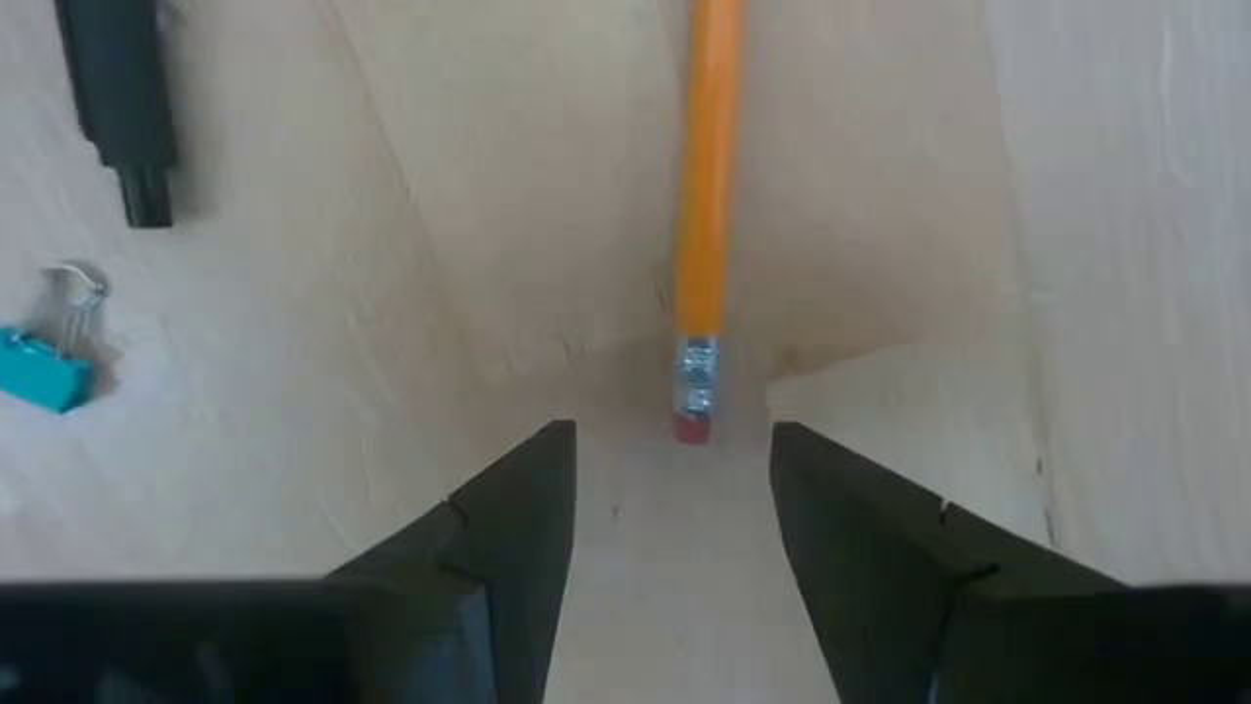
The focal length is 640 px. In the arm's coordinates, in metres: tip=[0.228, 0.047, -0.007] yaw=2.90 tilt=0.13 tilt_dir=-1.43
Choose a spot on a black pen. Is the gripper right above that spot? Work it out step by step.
Black pen: at (118, 88)
Going straight down, the gripper lands at: (689, 454)
Offset right in the picture: about -0.084 m
Offset up in the picture: about 0.060 m
Picture right, in the arm's axes = (cos(yaw), sin(yaw)) = (cos(2.90), sin(2.90)) = (-0.971, 0.239)
Picture up, in the arm's axes = (-sin(yaw), cos(yaw)) = (-0.239, -0.971)
Move = offset right * picture right + offset up * picture up = -0.084 * (-0.971, 0.239) + 0.060 * (-0.239, -0.971) = (0.067, -0.078) m
New position = tip + move = (0.228, 0.047) + (0.067, -0.078) = (0.295, -0.031) m
Length of the move = sqrt(0.067^2 + (-0.078)^2) = 0.103 m
Lined up (within 0.02 m)? 0.103 >= 0.02, so no
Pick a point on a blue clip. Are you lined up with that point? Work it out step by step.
Blue clip: at (43, 366)
Going straight down, the gripper lands at: (689, 454)
Offset right in the picture: about -0.108 m
Offset up in the picture: about 0.017 m
Picture right, in the arm's axes = (cos(yaw), sin(yaw)) = (cos(2.90), sin(2.90)) = (-0.971, 0.239)
Picture up, in the arm's axes = (-sin(yaw), cos(yaw)) = (-0.239, -0.971)
Move = offset right * picture right + offset up * picture up = -0.108 * (-0.971, 0.239) + 0.017 * (-0.239, -0.971) = (0.101, -0.042) m
New position = tip + move = (0.228, 0.047) + (0.101, -0.042) = (0.329, 0.005) m
Length of the move = sqrt(0.101^2 + (-0.042)^2) = 0.109 m
Lined up (within 0.02 m)? 0.109 >= 0.02, so no
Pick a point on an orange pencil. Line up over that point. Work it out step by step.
Orange pencil: at (704, 178)
Going straight down, the gripper lands at: (689, 454)
Offset right in the picture: about 0.001 m
Offset up in the picture: about 0.047 m
Picture right, in the arm's axes = (cos(yaw), sin(yaw)) = (cos(2.90), sin(2.90)) = (-0.971, 0.239)
Picture up, in the arm's axes = (-sin(yaw), cos(yaw)) = (-0.239, -0.971)
Move = offset right * picture right + offset up * picture up = 0.001 * (-0.971, 0.239) + 0.047 * (-0.239, -0.971) = (-0.012, -0.045) m
New position = tip + move = (0.228, 0.047) + (-0.012, -0.045) = (0.216, 0.002) m
Length of the move = sqrt((-0.012)^2 + (-0.045)^2) = 0.047 m
Lined up before the move (within 0.02 m)? 0.047 >= 0.02, so no
